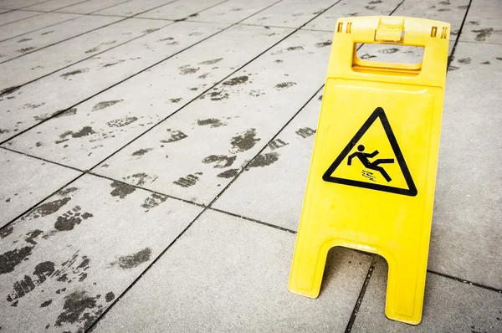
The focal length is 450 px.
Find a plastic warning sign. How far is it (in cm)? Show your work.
Location: (376, 160)
Endpoints: (386, 315), (394, 17)
Apparent span = √((394 - 386)² + (315 - 17)²) = 298 px
Actual span ≈ 58.0 cm
Depth = focal length · actual span / apparent span = 450 · 58.0 / 298 = 87.6 cm
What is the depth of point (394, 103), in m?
0.834
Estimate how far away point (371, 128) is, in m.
0.852
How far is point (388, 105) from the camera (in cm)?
83.8
